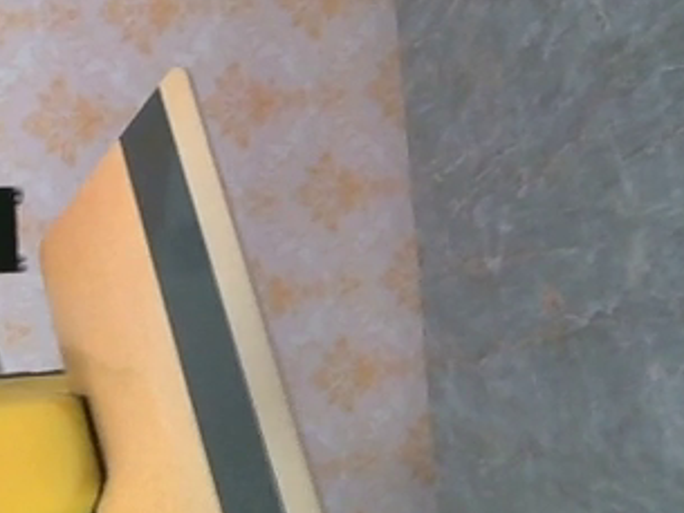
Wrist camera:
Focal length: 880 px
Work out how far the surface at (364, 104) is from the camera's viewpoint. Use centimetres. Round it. Looks like 65 centimetres.
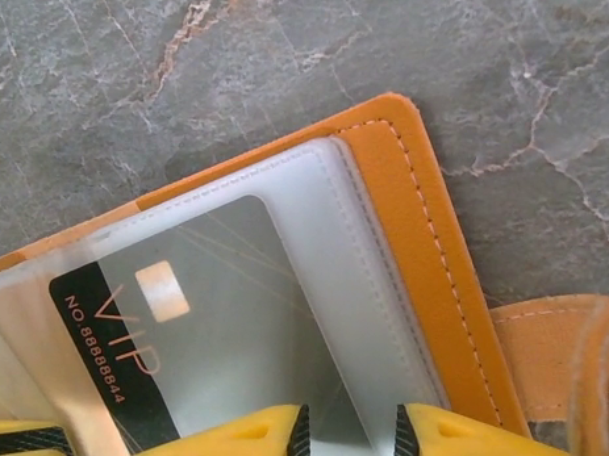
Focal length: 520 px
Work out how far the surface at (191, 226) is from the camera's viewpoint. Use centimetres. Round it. Looks like 10 centimetres.
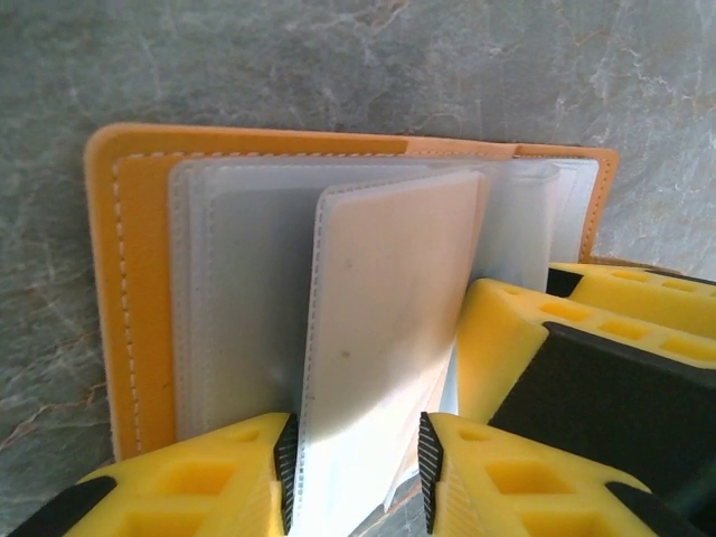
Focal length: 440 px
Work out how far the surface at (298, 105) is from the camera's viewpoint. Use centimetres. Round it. Looks like 8 centimetres.
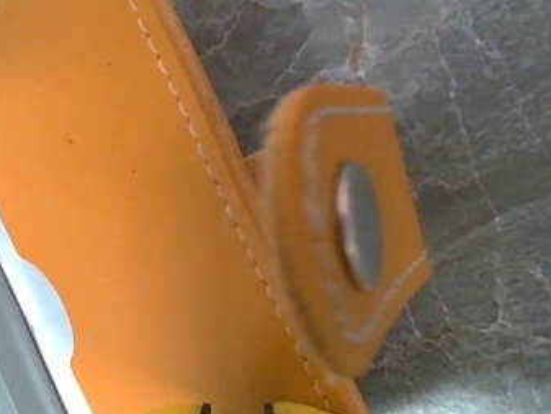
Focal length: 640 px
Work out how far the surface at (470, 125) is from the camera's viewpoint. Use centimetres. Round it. Looks like 10 centimetres.
